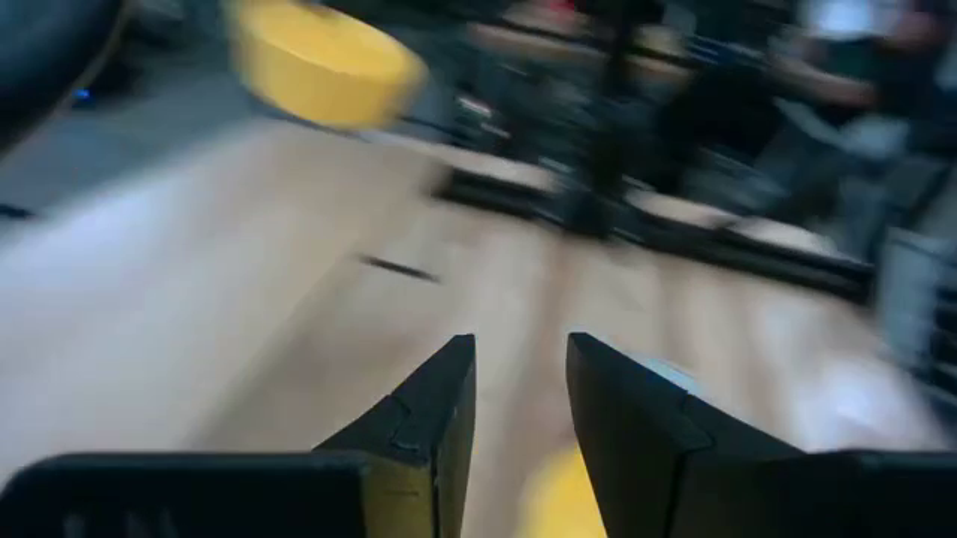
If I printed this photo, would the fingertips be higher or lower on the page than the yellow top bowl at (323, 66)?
lower
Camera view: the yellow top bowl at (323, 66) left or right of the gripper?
left
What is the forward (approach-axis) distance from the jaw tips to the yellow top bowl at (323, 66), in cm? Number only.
24
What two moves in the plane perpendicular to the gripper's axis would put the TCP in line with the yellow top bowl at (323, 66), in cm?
left: 11, up: 7
